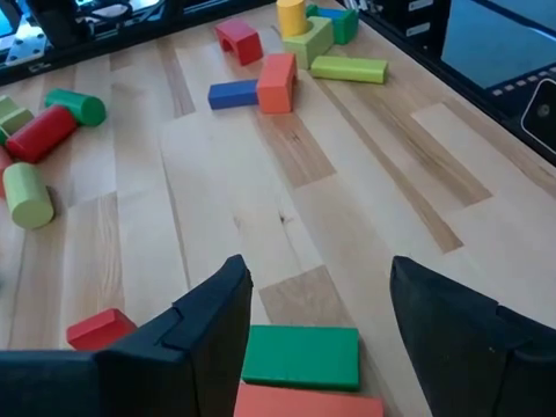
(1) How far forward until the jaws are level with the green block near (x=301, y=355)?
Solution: Approx. 6.2 cm
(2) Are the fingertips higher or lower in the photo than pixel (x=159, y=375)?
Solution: Higher
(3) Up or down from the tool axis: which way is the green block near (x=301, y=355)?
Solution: Down
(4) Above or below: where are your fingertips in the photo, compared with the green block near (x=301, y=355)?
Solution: Above
